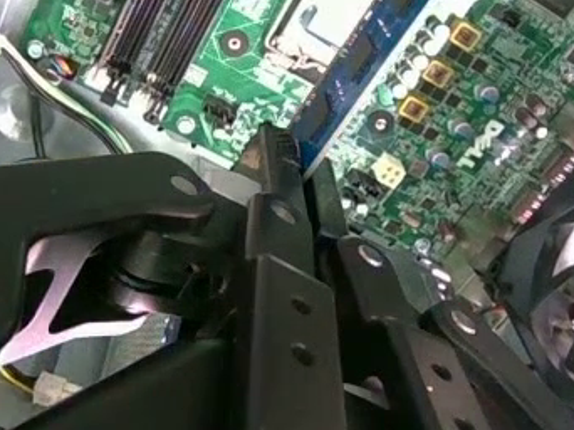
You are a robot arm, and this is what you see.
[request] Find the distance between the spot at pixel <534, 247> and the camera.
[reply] 0.272 m, roughly.
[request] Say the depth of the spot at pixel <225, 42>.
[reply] Roughly 0.282 m from the viewpoint.
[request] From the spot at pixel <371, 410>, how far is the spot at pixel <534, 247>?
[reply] roughly 0.201 m
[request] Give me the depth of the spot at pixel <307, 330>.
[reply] The camera is 0.089 m from the spot at pixel <307, 330>.
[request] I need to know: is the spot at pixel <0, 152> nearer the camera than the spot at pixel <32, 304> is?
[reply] no
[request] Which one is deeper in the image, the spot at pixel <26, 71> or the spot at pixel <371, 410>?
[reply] I'd go with the spot at pixel <26, 71>.
